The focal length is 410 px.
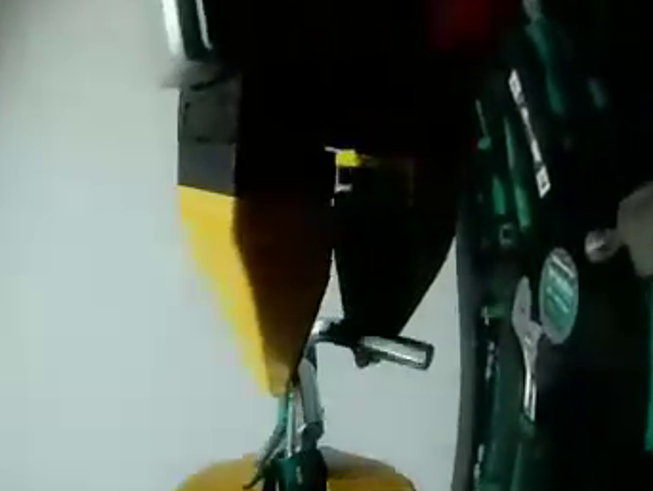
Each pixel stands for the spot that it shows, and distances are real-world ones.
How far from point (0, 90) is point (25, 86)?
0.171 metres

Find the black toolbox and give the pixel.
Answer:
(617, 448)

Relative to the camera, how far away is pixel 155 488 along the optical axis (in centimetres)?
57.0

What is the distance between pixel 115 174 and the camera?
78.9cm

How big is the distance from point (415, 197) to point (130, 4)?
1.360m

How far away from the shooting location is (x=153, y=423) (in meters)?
0.610

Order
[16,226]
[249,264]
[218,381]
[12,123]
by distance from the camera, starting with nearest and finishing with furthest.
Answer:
[249,264] → [218,381] → [16,226] → [12,123]

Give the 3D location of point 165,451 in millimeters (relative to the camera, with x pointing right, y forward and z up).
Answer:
(-273, 592, -356)

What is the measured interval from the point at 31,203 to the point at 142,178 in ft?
1.131

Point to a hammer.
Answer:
[648, 218]

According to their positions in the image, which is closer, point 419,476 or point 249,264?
point 249,264

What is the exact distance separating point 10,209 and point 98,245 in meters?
0.371

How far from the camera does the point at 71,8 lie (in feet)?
3.580

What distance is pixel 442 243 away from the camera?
3.59 inches

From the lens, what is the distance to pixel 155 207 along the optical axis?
74.7 centimetres

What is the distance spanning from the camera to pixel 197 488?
7.6 cm

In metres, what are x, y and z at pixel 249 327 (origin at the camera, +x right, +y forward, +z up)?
(-0.015, 0.075, -0.016)

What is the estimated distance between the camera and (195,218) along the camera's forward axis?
7.0 cm

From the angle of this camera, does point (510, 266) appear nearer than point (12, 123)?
Yes
